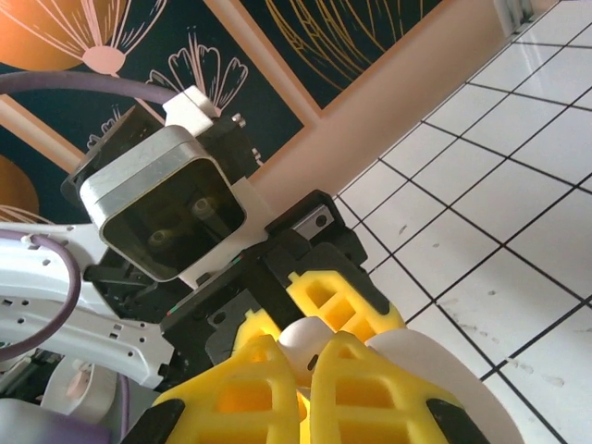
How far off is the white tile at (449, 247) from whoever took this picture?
Roughly 0.456 metres.
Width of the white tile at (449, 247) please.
Roughly 0.094 metres.
